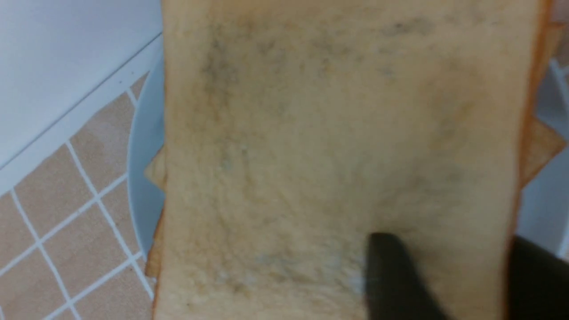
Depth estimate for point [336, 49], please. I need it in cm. 11.2 cm.
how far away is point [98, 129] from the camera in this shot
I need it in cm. 21.9 cm.
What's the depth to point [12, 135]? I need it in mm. 216 mm.
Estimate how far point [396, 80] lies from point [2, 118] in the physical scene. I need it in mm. 195 mm.
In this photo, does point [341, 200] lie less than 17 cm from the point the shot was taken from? Yep.
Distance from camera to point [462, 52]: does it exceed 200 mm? Nope.
